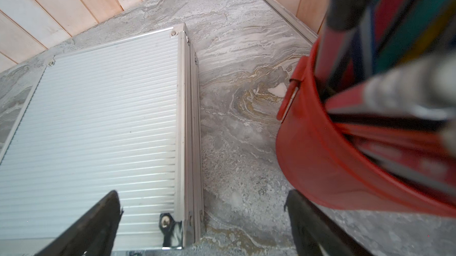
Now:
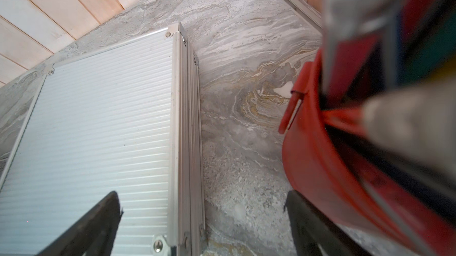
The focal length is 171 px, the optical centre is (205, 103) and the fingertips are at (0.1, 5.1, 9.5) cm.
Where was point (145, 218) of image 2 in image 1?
[151, 197]
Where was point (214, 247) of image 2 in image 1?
[212, 233]
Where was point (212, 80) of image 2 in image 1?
[211, 79]
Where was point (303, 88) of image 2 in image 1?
[300, 76]
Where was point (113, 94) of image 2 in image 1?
[118, 86]
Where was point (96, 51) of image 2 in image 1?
[99, 46]
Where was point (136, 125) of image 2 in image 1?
[143, 114]
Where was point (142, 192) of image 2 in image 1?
[149, 174]
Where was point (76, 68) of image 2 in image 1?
[79, 60]
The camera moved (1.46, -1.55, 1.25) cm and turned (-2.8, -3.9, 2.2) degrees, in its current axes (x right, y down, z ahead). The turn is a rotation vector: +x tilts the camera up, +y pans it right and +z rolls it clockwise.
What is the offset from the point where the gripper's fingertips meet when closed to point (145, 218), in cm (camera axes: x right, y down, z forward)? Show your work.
Match in image 1: (151, 197)
Lens distortion: small
Corrected for the turn = (151, 197) rotated by (2.8, 3.9, -2.2) degrees = (168, 187)
Disparity in y = 187 − 218 = -31 px
Pixels from centre = 187 − 103 = 84 px
Depth = (focal length × move down − pixels from centre × move ahead) ÷ disparity = (171 × (-1.55) − 84 × 1.25) ÷ (-31) = (-265.05 − 105) ÷ (-31) = -370.05 ÷ (-31) = 11.9 cm
Right of the camera ≈ -4.2 cm
Down from the camera ≈ 7.5 cm
Offset = (right, down, depth) − fingertips = (-4.2, 7.5, 11.9) − (0.1, 5.1, 9.5) = (-4.3, 2.4, 2.4) cm
Between the fingers? no
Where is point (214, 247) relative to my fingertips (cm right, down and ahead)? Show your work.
Match in image 1: (212, 233)
Lens distortion: small
Corrected for the turn = (212, 233) rotated by (2.8, 3.9, -2.2) degrees = (228, 220)
Disparity in y = 220 − 247 = -27 px
Pixels from centre = 220 − 103 = 117 px
Depth = (focal length × move down − pixels from centre × move ahead) ÷ disparity = (171 × (-1.55) − 117 × 1.25) ÷ (-27) = (-265.05 − 146.25) ÷ (-27) = -411.3 ÷ (-27) = 15.2 cm
Right of the camera ≈ 0.9 cm
Down from the camera ≈ 12.0 cm
Offset = (right, down, depth) − fingertips = (0.9, 12.0, 15.2) − (0.1, 5.1, 9.5) = (0.8, 6.9, 5.7) cm
Between the fingers? no
